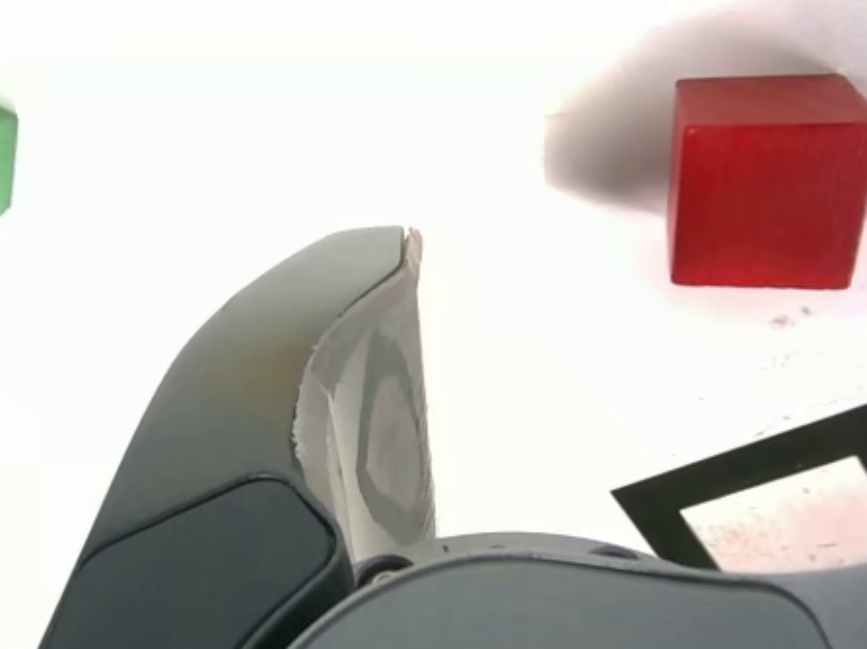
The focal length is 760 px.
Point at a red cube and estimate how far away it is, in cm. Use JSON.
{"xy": [776, 154], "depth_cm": 16.5}
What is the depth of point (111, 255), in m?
0.277
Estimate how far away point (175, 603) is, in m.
0.065
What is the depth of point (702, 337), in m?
0.237
